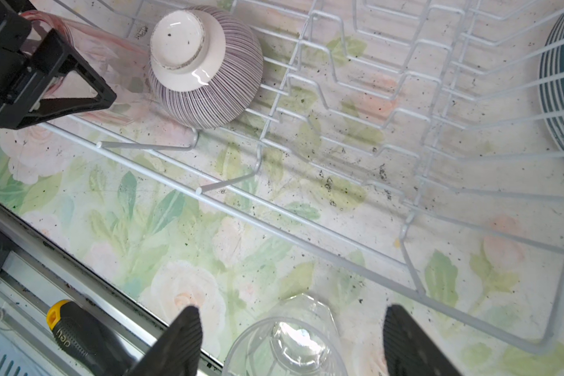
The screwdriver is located 294 mm from the end effector's fingertips.
